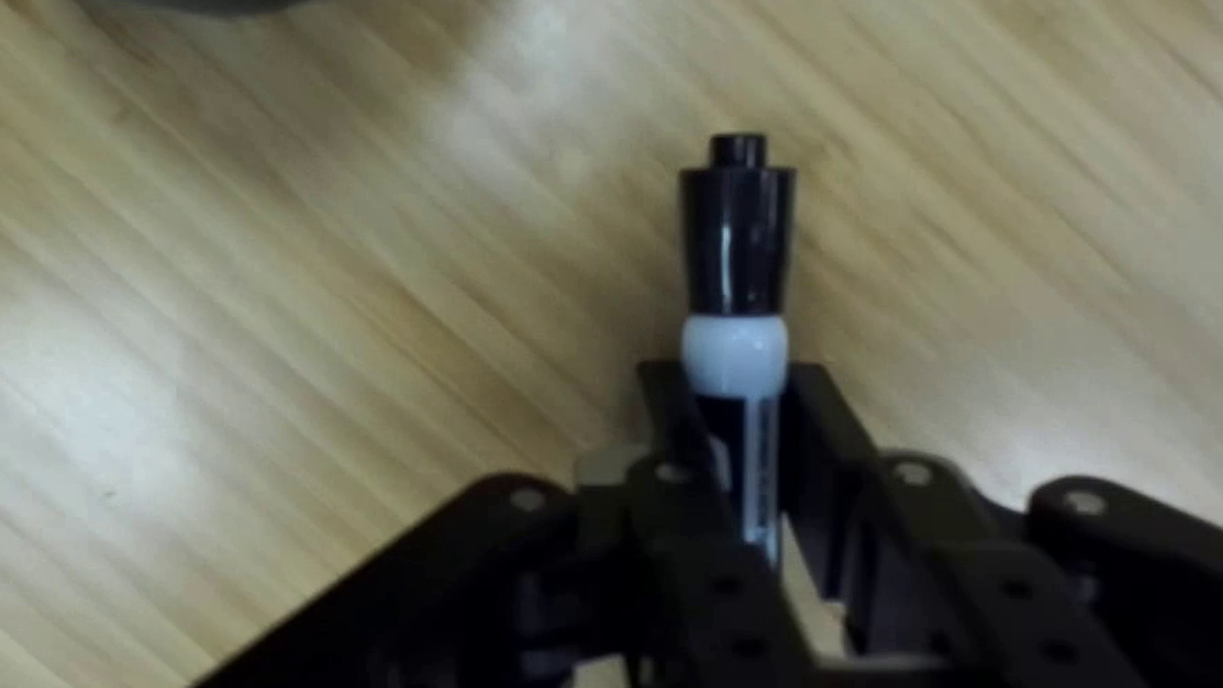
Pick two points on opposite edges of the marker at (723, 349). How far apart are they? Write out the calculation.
Physical size ≈ 1.6 cm
Edges: (681, 349), (787, 349)
Size in pixels = 787 - 681 = 106 px
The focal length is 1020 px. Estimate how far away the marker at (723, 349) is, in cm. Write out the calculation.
Depth = focal length * physical size / size in pixels = 1020 * 1.6 / 106 = 15.4 cm
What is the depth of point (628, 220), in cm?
17.6
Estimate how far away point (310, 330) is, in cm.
18.1
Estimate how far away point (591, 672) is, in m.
0.189
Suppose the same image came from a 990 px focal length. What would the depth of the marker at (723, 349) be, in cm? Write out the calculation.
Depth = focal length * physical size / size in pixels = 990 * 1.6 / 106 = 14.9 cm
